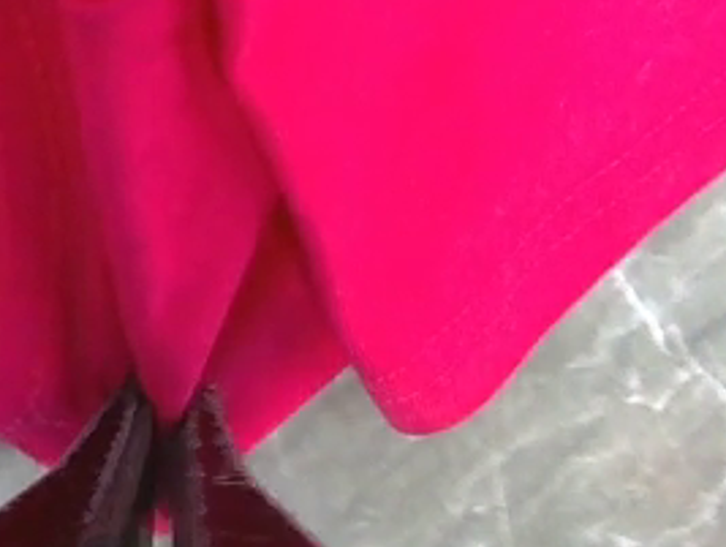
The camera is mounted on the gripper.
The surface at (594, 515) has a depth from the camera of 0.207 m.
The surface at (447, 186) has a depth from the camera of 0.144 m.
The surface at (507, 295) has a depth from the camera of 0.157 m.
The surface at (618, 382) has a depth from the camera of 0.193 m.
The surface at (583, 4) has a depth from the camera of 0.142 m.
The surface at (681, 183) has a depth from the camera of 0.166 m.
